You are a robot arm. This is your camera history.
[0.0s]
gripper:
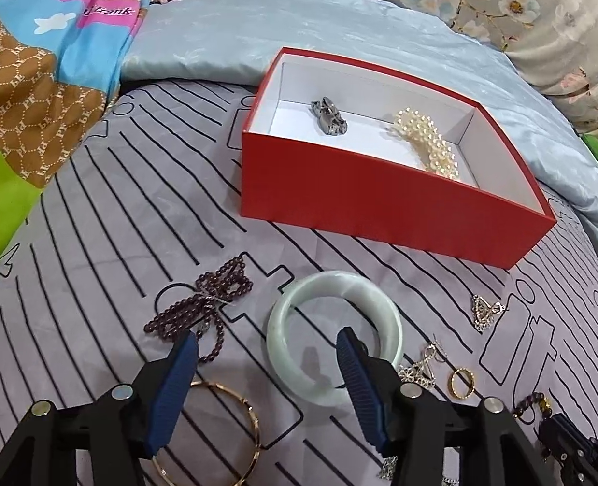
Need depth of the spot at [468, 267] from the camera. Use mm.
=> approx. 203 millimeters
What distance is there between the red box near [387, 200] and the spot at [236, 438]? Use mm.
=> approx. 152 millimeters
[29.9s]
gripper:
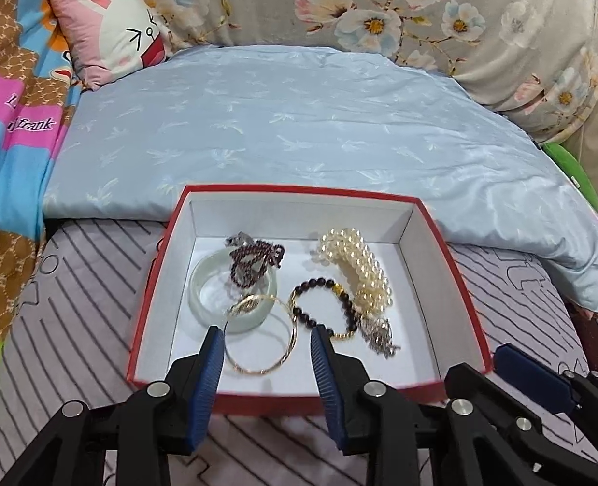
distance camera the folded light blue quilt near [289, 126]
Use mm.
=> approx. 427 millimeters
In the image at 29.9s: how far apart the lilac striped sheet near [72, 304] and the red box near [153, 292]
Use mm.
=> approx. 121 millimeters
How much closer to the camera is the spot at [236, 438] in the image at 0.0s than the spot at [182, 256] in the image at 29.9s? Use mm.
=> 128 millimeters
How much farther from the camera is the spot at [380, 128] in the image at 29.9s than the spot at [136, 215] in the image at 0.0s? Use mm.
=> 298 millimeters
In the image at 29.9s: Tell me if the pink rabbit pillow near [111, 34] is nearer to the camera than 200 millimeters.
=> no
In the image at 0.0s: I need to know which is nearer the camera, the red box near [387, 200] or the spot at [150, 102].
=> the red box near [387, 200]
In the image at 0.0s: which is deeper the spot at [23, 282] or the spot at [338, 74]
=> the spot at [338, 74]
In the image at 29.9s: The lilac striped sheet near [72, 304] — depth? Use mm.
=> approx. 213 millimeters
